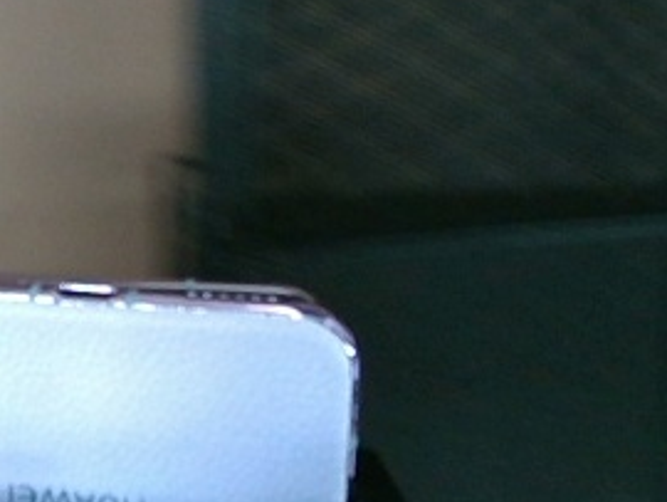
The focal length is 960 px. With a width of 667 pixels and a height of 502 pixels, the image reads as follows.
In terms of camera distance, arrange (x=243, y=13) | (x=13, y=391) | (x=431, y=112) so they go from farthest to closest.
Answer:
(x=431, y=112), (x=243, y=13), (x=13, y=391)

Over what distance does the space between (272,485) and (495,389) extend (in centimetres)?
34.8

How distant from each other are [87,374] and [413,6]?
31.8cm

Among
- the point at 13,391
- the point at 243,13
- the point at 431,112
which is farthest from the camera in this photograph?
the point at 431,112

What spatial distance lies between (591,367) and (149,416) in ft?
1.256

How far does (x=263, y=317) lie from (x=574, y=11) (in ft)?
1.143

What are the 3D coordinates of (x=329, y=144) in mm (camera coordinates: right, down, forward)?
(-2, -47, 423)

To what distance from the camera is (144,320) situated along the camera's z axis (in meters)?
0.132

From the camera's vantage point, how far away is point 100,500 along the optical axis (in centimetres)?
13.7

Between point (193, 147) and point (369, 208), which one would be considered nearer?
point (193, 147)

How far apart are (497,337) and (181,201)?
0.536ft

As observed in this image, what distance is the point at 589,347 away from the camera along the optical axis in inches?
19.10

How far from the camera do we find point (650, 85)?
46.1cm

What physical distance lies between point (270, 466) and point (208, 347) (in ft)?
0.062

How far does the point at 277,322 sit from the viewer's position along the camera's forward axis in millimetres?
134

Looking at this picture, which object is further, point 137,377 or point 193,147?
point 193,147

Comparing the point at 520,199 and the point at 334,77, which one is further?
the point at 520,199

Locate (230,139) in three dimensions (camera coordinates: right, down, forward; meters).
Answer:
(-0.044, -0.047, 0.407)

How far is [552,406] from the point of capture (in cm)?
48.7

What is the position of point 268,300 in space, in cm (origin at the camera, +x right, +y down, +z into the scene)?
(-0.9, 0.7, 13.6)

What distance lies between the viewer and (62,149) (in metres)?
0.387

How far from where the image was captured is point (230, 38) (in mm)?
396

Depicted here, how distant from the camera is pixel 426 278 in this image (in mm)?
452
